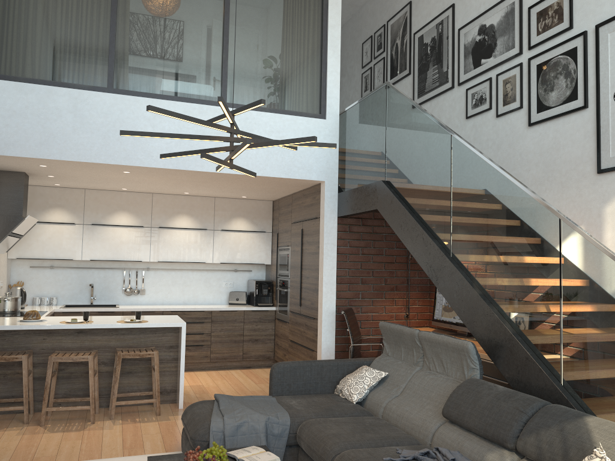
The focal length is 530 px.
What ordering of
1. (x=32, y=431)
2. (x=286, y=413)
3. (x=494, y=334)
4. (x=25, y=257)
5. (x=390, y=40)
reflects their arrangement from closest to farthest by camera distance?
(x=494, y=334)
(x=286, y=413)
(x=32, y=431)
(x=25, y=257)
(x=390, y=40)

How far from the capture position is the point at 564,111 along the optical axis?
449 centimetres

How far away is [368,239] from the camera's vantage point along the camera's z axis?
6107 mm

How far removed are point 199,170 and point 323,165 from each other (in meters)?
1.38

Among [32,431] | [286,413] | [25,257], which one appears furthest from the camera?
[25,257]

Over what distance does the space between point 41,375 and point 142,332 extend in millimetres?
986

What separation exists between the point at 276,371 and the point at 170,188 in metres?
3.41

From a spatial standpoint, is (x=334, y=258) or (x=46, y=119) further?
(x=334, y=258)

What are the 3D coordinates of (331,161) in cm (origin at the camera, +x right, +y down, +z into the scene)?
(27, -78, 600)

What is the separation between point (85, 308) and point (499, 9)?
586 centimetres

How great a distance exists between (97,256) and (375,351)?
12.6 ft

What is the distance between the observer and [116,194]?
23.5 ft

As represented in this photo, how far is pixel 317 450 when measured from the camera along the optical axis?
3242 millimetres

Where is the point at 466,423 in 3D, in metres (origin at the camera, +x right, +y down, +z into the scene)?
(0.92, 1.11, 3.07)

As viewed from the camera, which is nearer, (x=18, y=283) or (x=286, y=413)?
(x=286, y=413)

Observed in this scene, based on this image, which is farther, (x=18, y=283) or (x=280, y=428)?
(x=18, y=283)

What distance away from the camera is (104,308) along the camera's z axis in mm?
6785

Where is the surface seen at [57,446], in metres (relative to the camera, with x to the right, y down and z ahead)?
(-1.95, 1.69, 4.15)

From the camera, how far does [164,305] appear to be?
24.2 ft

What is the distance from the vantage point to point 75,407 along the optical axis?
4728mm

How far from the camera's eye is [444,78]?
620cm

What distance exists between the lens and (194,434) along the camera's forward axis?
11.4 feet

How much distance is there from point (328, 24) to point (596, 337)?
4582 mm
